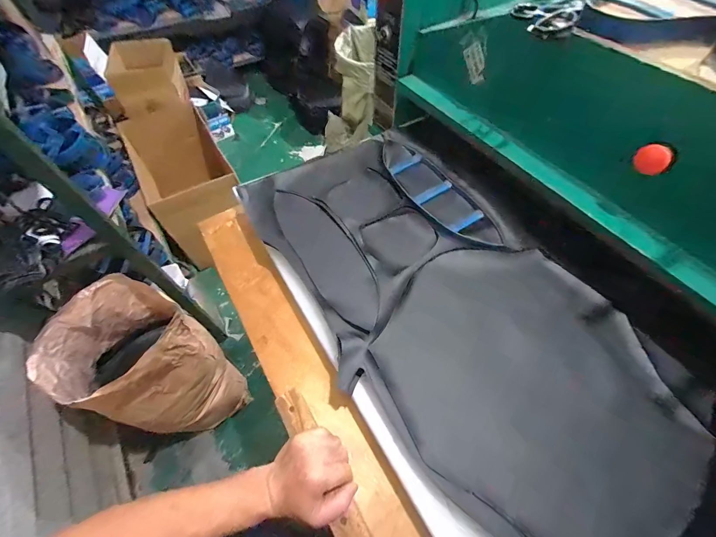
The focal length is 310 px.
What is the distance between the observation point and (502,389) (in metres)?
0.51

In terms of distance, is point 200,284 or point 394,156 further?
point 200,284

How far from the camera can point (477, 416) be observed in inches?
20.36

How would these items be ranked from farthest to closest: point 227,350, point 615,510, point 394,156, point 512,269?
point 227,350 → point 394,156 → point 512,269 → point 615,510

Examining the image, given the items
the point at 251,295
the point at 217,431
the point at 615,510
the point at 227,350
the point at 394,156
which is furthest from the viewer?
the point at 227,350

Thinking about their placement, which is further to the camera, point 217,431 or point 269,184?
point 217,431

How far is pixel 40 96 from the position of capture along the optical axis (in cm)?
122.2

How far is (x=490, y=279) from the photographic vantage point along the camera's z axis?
0.56 metres

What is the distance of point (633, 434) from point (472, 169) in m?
0.51

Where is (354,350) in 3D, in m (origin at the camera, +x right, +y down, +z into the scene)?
(-0.005, 0.121, 0.459)

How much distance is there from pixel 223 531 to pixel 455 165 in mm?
713

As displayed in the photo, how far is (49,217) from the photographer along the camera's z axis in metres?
0.91

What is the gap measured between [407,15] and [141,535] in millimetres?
911

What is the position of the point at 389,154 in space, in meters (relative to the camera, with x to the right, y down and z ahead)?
(0.071, -0.258, 0.707)

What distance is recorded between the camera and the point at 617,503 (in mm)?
380

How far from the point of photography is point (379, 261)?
558 mm

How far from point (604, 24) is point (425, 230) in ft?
1.23

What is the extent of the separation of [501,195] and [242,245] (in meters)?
0.54

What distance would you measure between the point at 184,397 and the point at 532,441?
1042mm

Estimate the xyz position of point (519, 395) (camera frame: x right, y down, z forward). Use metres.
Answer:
(0.255, 0.200, 0.495)

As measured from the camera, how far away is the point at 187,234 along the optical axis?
154.5 centimetres

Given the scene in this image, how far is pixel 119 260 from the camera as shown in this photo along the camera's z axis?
1140mm

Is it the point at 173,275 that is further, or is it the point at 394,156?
the point at 173,275
